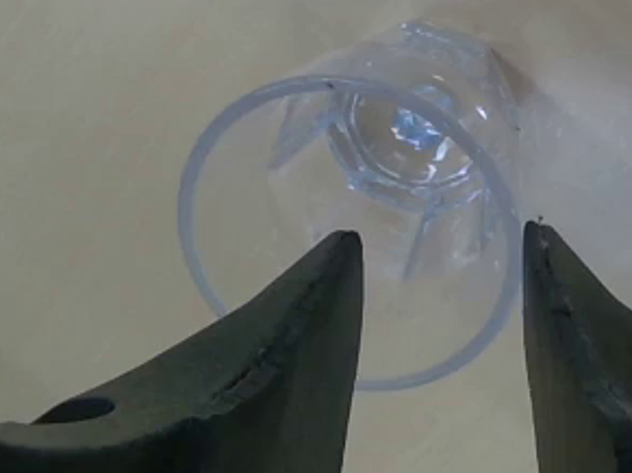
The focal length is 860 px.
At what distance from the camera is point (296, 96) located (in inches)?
8.73

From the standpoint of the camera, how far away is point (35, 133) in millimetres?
255

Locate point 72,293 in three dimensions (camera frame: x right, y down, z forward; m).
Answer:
(-0.072, 0.016, 0.280)

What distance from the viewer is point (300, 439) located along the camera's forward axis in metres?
0.10

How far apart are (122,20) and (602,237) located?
0.14 m

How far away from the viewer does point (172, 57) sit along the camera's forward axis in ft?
0.75

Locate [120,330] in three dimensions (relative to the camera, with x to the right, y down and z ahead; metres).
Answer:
(-0.058, 0.028, 0.281)

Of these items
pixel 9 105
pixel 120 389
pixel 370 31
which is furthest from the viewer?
pixel 9 105

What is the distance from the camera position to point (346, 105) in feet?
0.71

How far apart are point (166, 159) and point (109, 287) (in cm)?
5.0

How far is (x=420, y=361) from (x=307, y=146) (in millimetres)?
72

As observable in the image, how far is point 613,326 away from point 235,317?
0.04 m

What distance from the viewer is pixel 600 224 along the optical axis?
21.4 centimetres

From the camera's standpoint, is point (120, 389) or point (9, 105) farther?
point (9, 105)

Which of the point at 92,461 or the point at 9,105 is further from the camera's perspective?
the point at 9,105

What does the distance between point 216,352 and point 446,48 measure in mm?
129

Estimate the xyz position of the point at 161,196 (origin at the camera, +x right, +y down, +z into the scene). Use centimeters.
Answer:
(-4.2, -1.2, 25.2)

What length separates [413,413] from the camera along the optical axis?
0.860 ft

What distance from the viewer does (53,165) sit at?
0.26 meters

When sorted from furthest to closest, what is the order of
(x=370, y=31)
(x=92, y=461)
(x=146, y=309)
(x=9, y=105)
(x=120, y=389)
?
(x=146, y=309), (x=9, y=105), (x=370, y=31), (x=120, y=389), (x=92, y=461)

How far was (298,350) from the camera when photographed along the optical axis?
0.10 metres

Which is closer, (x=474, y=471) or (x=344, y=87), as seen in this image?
(x=344, y=87)

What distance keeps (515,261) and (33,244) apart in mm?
144
